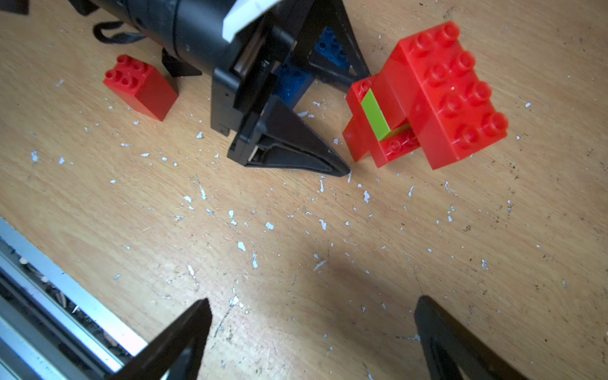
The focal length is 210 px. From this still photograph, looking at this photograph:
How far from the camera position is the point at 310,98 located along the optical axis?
232 millimetres

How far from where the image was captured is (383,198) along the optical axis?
20.8 centimetres

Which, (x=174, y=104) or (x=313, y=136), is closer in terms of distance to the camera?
(x=313, y=136)

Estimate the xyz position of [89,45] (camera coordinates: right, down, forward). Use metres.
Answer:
(-0.243, -0.148, 0.236)

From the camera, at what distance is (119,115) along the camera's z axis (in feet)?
0.712

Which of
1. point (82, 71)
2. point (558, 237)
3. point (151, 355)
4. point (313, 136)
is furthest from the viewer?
point (82, 71)

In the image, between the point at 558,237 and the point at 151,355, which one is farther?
the point at 558,237

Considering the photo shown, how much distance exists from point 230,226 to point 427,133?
16.9 cm

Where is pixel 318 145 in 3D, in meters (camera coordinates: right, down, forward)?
(0.007, -0.026, 0.139)

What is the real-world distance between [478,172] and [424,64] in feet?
0.533

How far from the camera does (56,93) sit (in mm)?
220

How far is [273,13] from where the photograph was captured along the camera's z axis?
124mm

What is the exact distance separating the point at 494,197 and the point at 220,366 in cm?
28.8

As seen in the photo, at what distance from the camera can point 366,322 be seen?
0.182 meters

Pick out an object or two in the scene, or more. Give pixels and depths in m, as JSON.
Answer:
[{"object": "loose red brick", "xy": [140, 85], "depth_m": 0.183}]

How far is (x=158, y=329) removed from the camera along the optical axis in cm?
17.3

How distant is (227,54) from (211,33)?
0.83 inches

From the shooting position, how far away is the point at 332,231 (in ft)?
0.651
